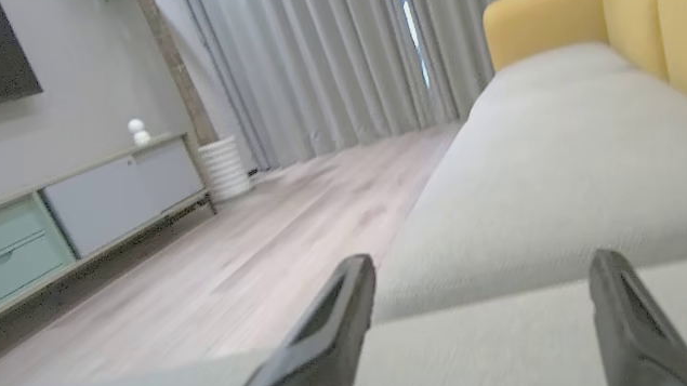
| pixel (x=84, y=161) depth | 304.4 cm |
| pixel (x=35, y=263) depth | 229.7 cm |
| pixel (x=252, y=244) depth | 239.7 cm |
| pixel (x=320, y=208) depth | 259.4 cm |
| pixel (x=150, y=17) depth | 346.0 cm |
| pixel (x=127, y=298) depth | 225.2 cm |
